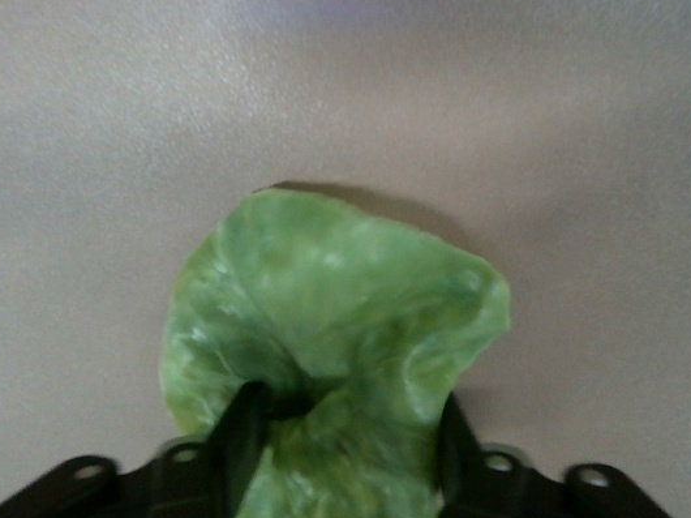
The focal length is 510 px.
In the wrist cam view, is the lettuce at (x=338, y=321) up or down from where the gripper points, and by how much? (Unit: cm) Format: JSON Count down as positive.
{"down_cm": -4.4}
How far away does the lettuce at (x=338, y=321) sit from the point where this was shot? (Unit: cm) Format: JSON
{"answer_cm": 12.5}
